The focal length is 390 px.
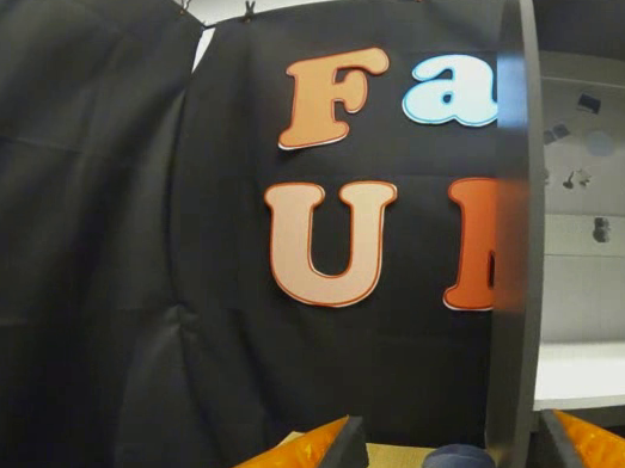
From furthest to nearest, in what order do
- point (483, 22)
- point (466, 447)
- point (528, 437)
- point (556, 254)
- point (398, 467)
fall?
1. point (483, 22)
2. point (398, 467)
3. point (556, 254)
4. point (466, 447)
5. point (528, 437)

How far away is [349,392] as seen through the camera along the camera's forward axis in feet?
2.62

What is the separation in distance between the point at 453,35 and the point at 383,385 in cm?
99.3

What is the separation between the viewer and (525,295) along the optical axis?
11.54 inches

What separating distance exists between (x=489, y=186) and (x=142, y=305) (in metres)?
0.86

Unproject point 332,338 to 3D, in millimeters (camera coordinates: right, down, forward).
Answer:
(36, 259, 815)

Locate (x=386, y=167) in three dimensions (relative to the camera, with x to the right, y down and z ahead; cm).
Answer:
(15.8, -16.7, 82.0)

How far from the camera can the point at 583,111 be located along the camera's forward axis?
0.53m

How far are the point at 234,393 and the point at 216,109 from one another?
862 mm

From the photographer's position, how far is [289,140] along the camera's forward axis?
92.6cm

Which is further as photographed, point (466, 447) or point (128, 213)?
point (128, 213)

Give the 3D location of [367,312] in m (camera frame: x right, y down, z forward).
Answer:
(0.112, 0.188, 0.790)

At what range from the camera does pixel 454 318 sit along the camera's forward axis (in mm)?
711

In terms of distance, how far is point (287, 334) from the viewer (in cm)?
87.5

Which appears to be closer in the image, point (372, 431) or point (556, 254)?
point (556, 254)

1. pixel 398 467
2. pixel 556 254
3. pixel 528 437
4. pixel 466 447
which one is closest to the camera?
pixel 528 437

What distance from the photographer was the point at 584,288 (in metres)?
0.49

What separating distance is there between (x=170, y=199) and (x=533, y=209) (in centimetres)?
94.5

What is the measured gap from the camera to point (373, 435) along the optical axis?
30.79 inches

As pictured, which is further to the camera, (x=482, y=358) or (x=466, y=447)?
(x=482, y=358)

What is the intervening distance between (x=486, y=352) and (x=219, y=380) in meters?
0.67

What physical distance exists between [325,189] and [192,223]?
0.38 metres

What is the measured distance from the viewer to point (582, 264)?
0.49 metres
